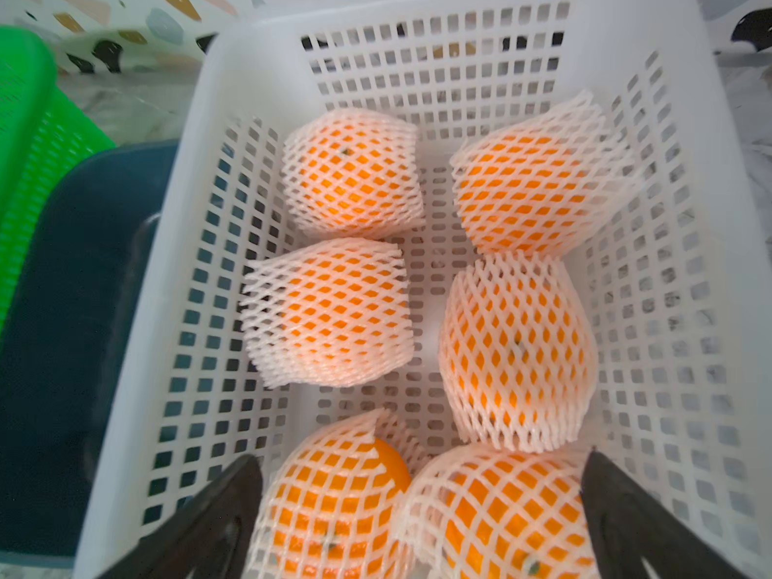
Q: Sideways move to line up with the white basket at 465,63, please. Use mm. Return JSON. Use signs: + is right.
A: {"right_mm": 26}
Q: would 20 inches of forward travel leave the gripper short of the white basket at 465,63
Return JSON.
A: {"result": false}
